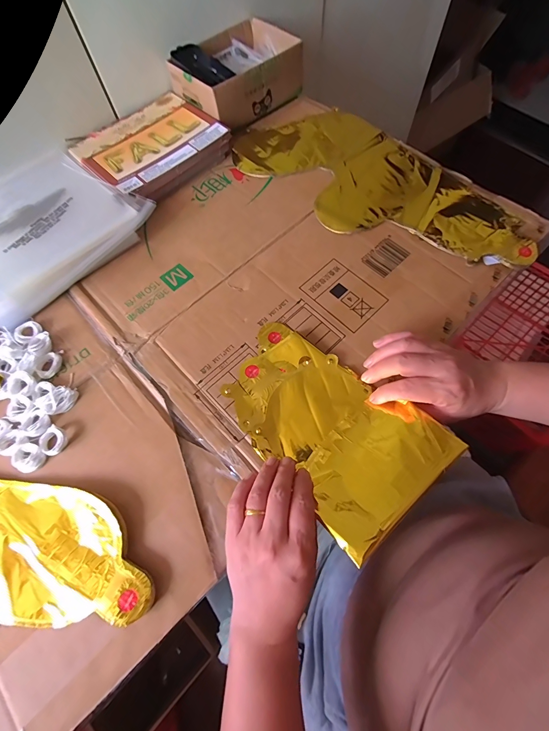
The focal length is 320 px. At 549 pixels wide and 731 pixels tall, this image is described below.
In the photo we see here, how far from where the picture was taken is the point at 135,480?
0.323m

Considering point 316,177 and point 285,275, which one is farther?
point 316,177

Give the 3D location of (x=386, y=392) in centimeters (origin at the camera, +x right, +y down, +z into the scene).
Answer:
(11.1, 2.7, 32.1)

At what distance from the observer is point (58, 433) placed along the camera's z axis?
336mm

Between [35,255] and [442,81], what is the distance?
1.750 m

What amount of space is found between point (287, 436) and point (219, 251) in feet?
0.861

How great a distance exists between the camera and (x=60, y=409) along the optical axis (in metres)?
0.352

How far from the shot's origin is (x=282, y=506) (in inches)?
10.65

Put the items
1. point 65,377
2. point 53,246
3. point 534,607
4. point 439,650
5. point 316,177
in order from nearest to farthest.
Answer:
point 534,607
point 439,650
point 65,377
point 53,246
point 316,177

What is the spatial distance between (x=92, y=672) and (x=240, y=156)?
640mm

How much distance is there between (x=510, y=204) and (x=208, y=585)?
600 millimetres

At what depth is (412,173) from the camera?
1.550ft

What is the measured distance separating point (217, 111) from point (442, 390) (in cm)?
52.3

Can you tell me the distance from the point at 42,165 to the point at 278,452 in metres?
0.562

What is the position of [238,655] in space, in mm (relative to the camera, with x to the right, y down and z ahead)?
(-28, 225, 250)

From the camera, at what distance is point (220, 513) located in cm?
31.2

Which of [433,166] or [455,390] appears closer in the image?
[455,390]

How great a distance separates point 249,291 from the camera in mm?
407

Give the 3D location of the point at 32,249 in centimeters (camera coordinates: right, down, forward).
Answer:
(-31.6, -15.1, 42.2)

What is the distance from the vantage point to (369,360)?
0.344 m

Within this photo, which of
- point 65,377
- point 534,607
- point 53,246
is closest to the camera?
point 534,607

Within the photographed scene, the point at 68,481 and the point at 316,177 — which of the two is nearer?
the point at 68,481

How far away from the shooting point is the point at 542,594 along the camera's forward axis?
0.667 feet
